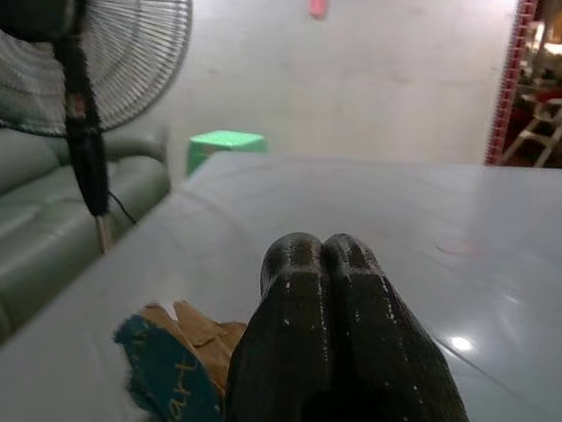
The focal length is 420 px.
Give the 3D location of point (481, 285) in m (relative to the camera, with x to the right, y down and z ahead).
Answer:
(0.185, 0.069, 0.377)

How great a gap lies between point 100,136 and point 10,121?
0.479 ft

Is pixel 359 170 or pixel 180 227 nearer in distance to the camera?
pixel 180 227

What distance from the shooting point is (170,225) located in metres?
0.499

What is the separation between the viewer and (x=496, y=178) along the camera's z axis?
82.6 cm

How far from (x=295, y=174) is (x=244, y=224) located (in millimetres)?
316

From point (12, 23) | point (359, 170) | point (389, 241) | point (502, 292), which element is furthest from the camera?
point (359, 170)

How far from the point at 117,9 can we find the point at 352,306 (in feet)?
2.300

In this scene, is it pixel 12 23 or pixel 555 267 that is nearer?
pixel 555 267

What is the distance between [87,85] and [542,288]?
2.211ft

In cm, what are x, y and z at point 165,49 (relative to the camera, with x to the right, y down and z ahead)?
(-17.7, -24.7, 64.8)

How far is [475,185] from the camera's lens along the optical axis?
789mm

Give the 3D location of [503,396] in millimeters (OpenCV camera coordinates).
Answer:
(140, 117, 255)

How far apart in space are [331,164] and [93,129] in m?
0.445

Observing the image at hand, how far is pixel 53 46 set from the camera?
612 millimetres

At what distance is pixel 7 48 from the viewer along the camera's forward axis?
0.601 m

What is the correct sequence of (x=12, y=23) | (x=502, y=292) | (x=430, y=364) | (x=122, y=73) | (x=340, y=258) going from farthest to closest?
(x=122, y=73) > (x=12, y=23) > (x=502, y=292) > (x=340, y=258) > (x=430, y=364)

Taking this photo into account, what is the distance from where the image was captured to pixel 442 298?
1.173 feet

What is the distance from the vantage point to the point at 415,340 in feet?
0.205

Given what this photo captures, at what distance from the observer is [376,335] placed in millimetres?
62

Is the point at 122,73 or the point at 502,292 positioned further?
the point at 122,73

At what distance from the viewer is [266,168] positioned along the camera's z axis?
2.669 ft

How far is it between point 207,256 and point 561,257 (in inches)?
14.74
